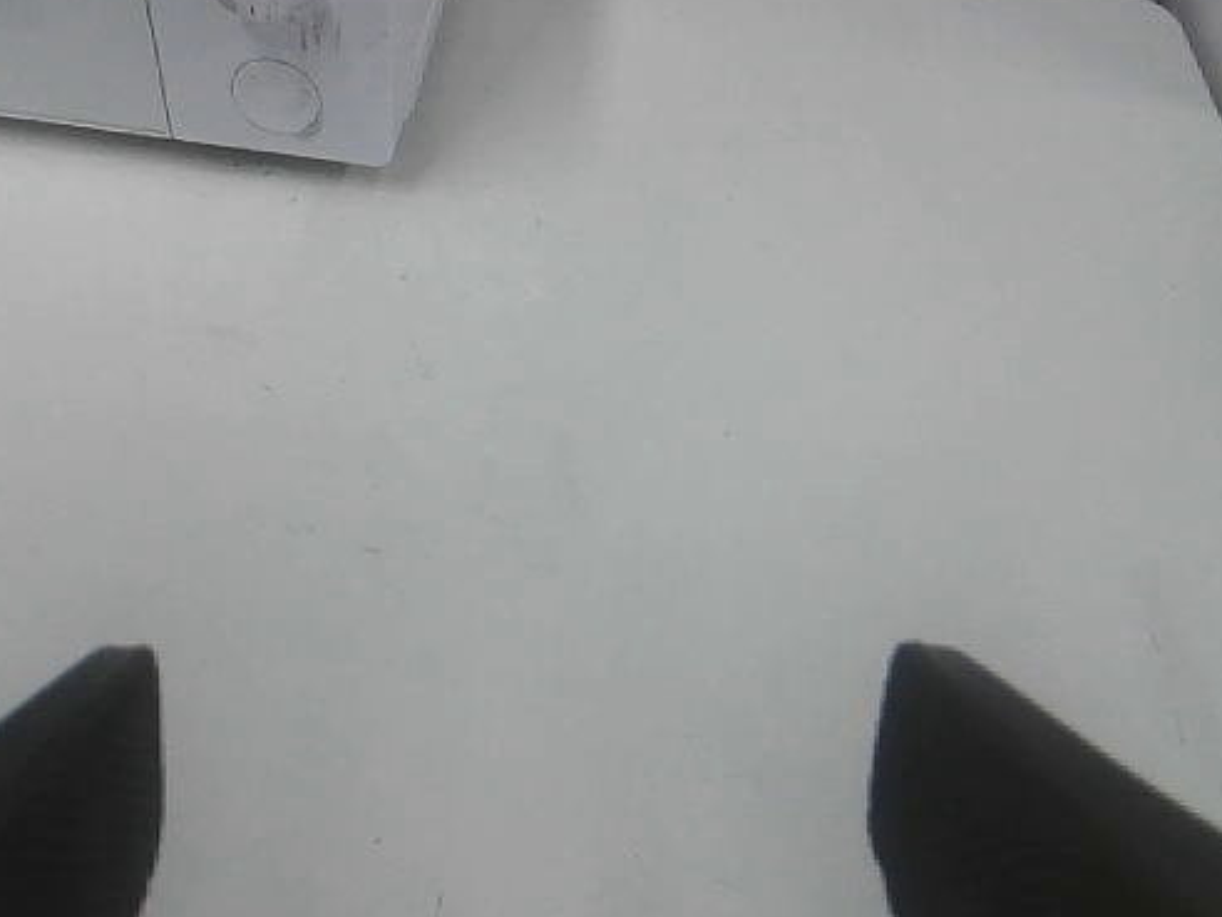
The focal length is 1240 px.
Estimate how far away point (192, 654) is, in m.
0.39
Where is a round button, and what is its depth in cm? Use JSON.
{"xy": [279, 98], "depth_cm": 49.6}
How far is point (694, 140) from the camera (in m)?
0.57
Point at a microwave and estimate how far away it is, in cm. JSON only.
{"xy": [244, 6], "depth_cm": 44.6}
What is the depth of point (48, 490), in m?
0.43
